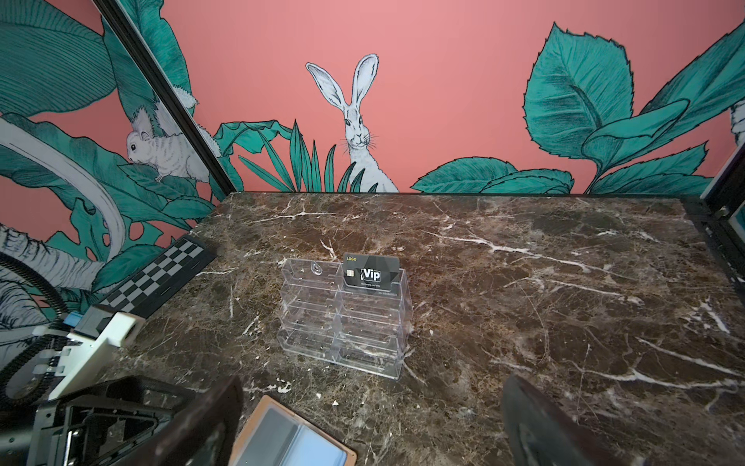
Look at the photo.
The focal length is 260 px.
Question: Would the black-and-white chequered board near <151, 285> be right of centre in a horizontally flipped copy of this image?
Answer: yes

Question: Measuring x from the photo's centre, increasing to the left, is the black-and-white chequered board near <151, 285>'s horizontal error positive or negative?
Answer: positive

